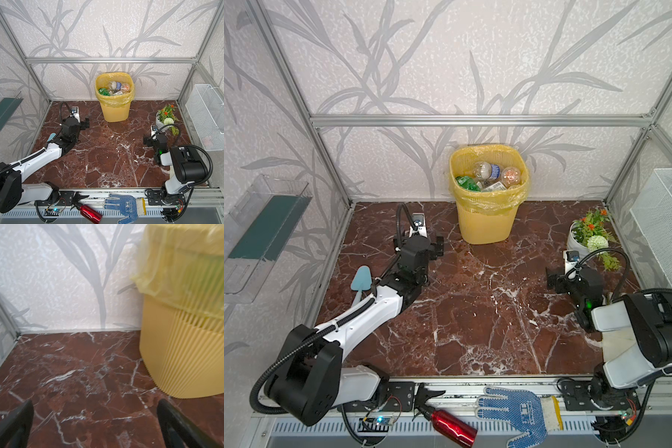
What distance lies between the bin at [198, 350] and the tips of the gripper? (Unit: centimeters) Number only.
18.4

